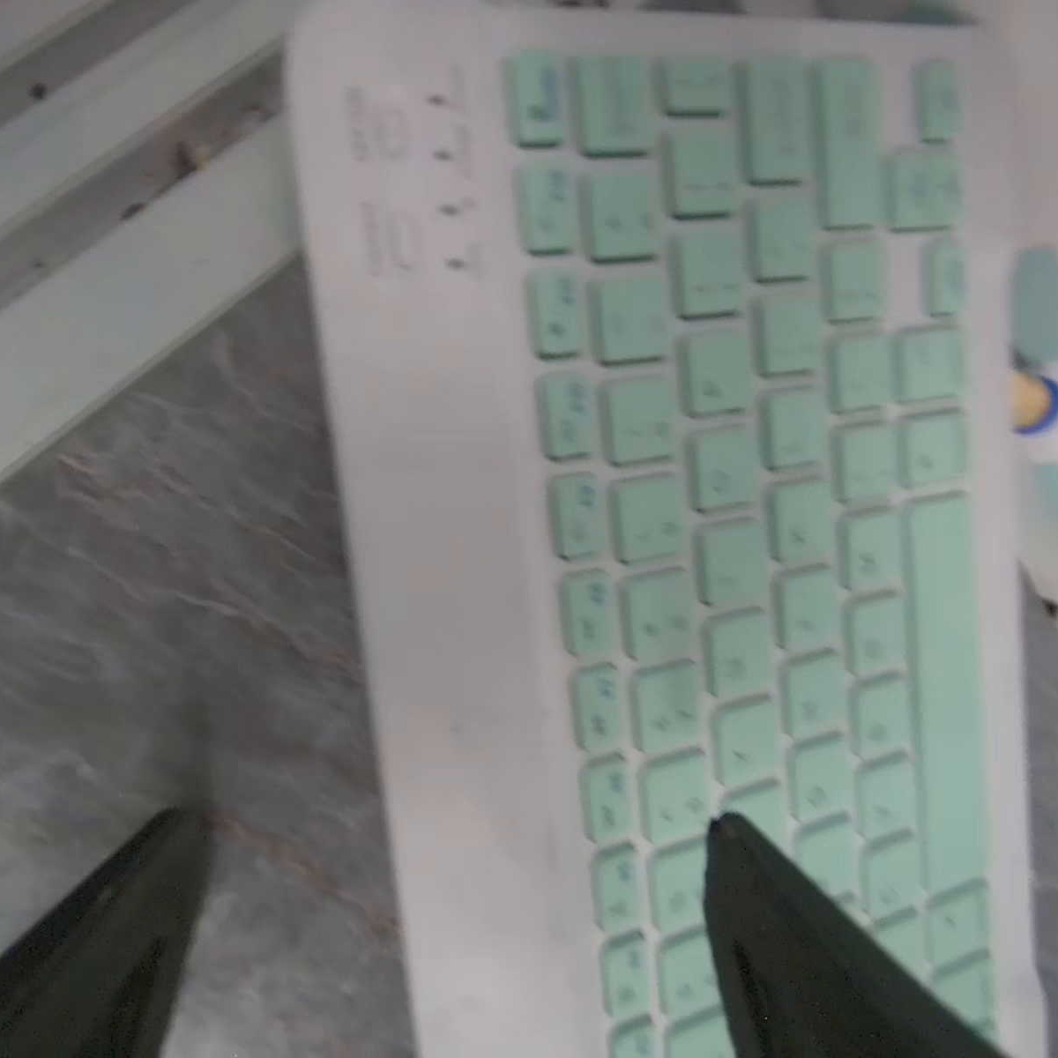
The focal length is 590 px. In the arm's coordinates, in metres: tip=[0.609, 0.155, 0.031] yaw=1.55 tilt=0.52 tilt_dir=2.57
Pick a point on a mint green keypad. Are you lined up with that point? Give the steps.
Mint green keypad: at (709, 273)
Where the gripper would land: (431, 825)
Offset right in the picture ≈ 0.054 m
Offset up in the picture ≈ 0.092 m
Picture right, in the arm's axes = (cos(yaw), sin(yaw)) = (cos(1.55), sin(1.55)) = (0.021, 1.000)
Picture up, in the arm's axes = (-sin(yaw), cos(yaw)) = (-1.000, 0.021)
Move = offset right · picture right + offset up · picture up = 0.054 · (0.021, 1.000) + 0.092 · (-1.000, 0.021) = (-0.091, 0.056) m
Goal = tip + move = (0.609, 0.155) + (-0.091, 0.056) = (0.518, 0.211) m
Length of the move = √((-0.091)² + 0.056²) = 0.107 m
Lined up (within 0.02 m)? 0.107 ≥ 0.02, so no
